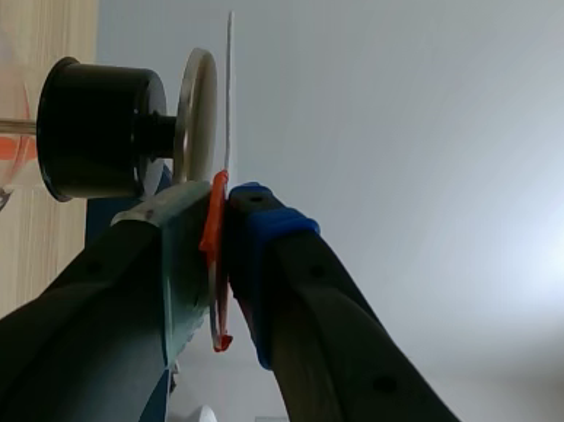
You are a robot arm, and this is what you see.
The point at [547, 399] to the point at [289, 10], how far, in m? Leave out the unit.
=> 2.563
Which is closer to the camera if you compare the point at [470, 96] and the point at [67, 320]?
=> point at [67, 320]
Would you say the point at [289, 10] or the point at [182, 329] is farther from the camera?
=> point at [289, 10]
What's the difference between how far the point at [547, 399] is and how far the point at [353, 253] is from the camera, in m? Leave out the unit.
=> 0.912
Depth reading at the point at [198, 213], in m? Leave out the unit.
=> 0.117
